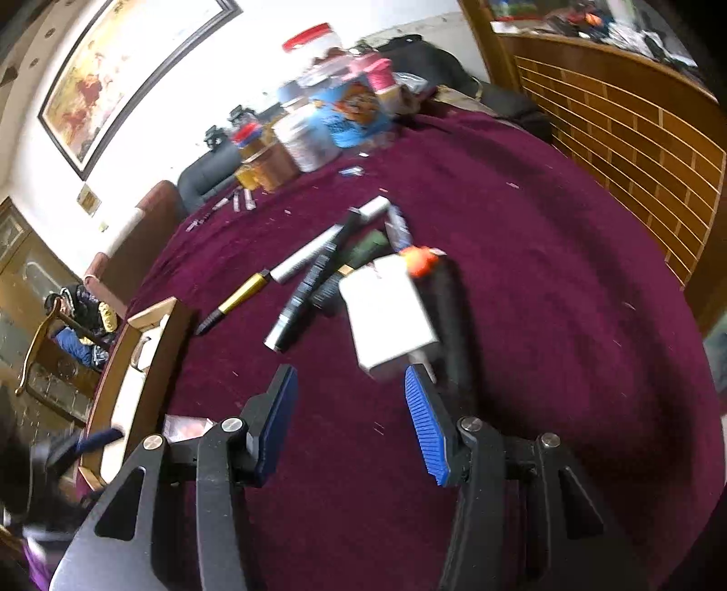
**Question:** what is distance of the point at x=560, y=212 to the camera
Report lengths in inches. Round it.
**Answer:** 7 inches.

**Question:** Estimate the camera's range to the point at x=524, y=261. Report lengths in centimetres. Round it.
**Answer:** 17 centimetres.

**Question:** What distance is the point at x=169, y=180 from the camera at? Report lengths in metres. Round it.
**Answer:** 1.61 metres.

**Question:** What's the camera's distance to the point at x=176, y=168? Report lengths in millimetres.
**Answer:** 1556 millimetres.

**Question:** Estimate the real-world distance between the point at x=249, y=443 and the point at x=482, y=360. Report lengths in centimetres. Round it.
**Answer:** 14 centimetres.

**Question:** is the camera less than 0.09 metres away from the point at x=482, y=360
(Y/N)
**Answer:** N.

